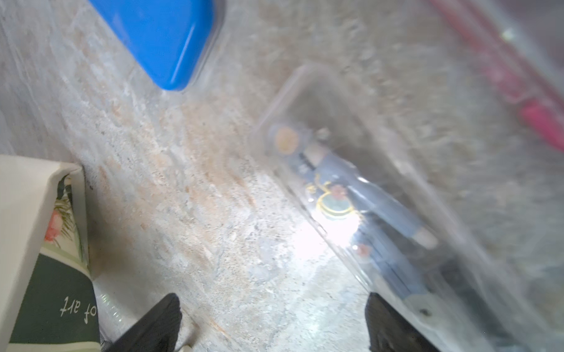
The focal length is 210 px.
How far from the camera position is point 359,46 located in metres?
0.078

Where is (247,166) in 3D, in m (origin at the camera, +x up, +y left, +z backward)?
(0.005, 0.021, -0.120)

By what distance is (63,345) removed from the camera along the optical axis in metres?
0.170

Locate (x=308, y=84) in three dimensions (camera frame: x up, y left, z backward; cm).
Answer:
(3.6, -1.1, -9.0)

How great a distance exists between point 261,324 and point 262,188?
0.400ft

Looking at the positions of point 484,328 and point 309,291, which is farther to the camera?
point 309,291

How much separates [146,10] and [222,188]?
9.2 cm

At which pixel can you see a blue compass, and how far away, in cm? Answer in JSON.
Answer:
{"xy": [351, 205], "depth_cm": 10.1}

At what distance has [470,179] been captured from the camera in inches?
3.08

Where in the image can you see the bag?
(13, 227)

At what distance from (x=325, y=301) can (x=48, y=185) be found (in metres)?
0.265

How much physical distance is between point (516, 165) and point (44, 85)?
1.093ft

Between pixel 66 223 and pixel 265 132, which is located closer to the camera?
pixel 265 132

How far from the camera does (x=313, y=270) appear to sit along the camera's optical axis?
126 millimetres

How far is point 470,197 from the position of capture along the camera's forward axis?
80 mm

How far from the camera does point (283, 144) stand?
10.5cm

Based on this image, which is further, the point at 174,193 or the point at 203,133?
the point at 174,193

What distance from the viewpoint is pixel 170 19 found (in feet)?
0.299

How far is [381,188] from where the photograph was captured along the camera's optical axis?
0.303 feet
